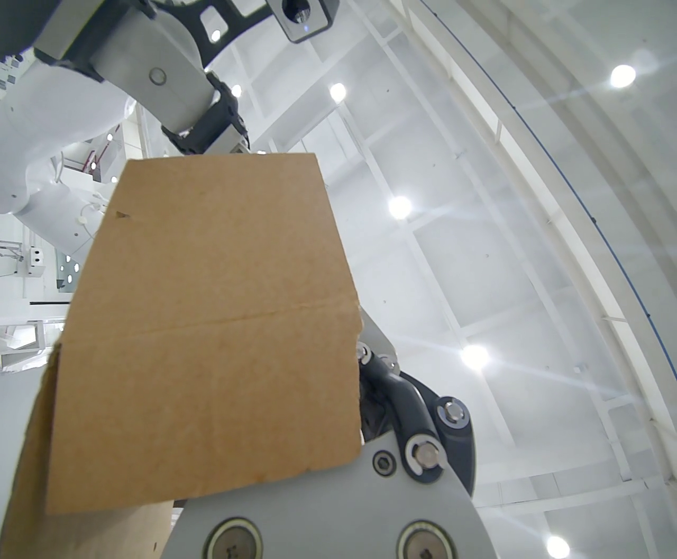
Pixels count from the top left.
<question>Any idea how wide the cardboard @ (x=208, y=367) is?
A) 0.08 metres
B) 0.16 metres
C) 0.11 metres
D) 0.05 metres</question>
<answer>A) 0.08 metres</answer>
